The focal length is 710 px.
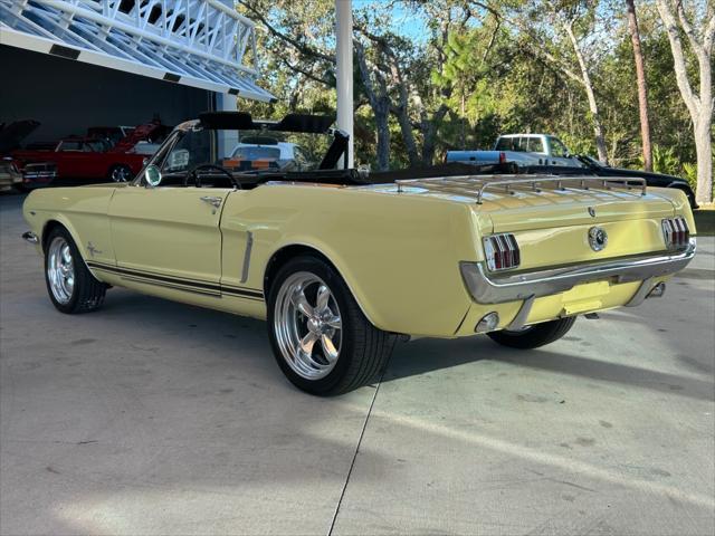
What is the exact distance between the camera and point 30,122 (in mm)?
20531

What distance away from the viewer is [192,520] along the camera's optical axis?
8.81 ft

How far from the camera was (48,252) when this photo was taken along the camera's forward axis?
614cm

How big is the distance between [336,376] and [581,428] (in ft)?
4.15

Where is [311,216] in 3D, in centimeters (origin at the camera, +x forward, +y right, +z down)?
(374, -24, -27)

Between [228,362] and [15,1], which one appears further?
[15,1]

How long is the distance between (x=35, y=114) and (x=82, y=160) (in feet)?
29.5

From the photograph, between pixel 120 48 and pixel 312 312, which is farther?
pixel 120 48

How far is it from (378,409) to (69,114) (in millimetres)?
28207

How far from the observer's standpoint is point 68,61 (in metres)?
28.0

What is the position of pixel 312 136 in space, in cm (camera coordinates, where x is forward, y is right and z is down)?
(552, -35, -102)

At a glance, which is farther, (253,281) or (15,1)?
(15,1)

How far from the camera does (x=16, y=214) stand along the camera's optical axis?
13742 mm

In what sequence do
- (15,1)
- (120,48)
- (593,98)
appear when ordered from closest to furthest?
1. (15,1)
2. (120,48)
3. (593,98)

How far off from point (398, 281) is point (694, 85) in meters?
31.1

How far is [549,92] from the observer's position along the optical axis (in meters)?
33.1

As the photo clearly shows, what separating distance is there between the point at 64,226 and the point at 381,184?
3.08 meters

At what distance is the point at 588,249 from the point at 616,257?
0.76 ft

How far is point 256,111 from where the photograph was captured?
4009 cm

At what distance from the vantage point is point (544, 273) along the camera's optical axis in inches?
131

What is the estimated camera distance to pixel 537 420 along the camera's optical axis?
144 inches

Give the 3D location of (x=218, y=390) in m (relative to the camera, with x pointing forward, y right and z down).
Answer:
(4.12, -0.80, 0.71)

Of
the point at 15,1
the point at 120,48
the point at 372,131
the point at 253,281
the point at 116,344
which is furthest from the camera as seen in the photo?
the point at 372,131
